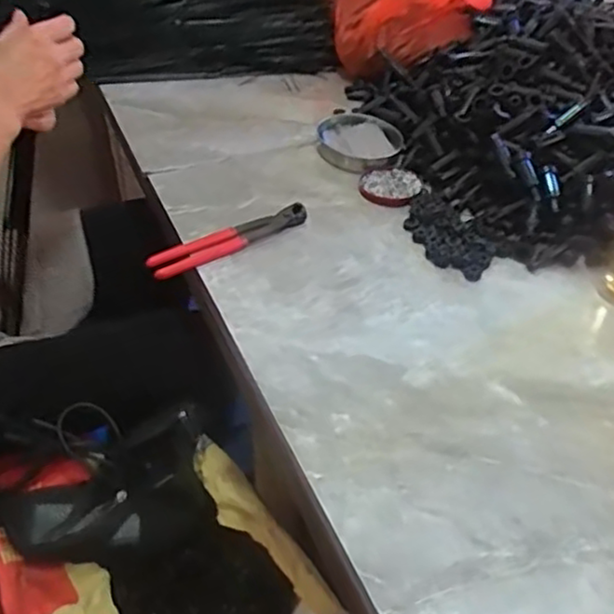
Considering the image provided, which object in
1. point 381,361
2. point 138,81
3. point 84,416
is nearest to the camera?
point 381,361

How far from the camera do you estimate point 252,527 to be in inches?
30.54

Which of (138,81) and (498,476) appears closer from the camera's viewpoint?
(498,476)

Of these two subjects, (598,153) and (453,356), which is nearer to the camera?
(453,356)

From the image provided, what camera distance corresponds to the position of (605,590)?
498 millimetres

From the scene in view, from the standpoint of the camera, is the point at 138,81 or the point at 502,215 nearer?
the point at 502,215

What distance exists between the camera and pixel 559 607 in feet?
1.60

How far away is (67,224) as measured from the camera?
1031 millimetres

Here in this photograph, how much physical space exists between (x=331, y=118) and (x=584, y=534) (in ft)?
2.28

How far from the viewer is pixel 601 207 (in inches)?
31.69

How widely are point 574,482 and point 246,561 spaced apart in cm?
39.0

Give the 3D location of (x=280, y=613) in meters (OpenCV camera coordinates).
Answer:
(-0.029, 0.335, 0.762)

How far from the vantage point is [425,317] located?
2.366 feet

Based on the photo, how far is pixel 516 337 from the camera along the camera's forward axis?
70.6 centimetres

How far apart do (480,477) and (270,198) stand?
45.8 centimetres

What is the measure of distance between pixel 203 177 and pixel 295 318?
0.31 metres

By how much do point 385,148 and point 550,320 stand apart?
0.37m

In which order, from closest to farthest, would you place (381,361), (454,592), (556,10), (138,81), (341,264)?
(454,592) → (381,361) → (341,264) → (556,10) → (138,81)

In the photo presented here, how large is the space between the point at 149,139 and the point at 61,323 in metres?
0.31

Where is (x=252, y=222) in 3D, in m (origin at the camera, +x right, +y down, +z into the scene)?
(-0.066, -0.102, 0.824)

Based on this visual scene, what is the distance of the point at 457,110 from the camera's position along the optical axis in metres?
0.95

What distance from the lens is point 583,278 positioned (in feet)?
2.53

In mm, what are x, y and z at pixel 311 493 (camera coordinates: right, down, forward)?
(4, 149, 558)
